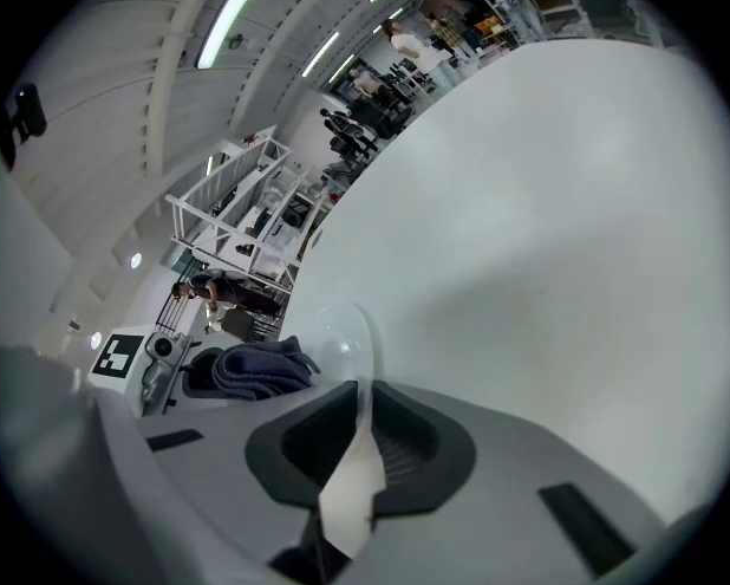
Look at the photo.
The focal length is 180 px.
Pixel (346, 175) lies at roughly 2.9 m from the camera.
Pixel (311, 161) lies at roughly 5.3 m from the camera.
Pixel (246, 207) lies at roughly 2.0 m from the camera.
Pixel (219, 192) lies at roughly 1.8 m from the camera.
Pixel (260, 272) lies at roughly 2.0 m from the camera.
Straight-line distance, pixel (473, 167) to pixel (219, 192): 3.0 m.
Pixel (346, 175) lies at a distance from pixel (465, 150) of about 3.4 m.
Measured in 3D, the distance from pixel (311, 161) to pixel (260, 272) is 5.5 m.
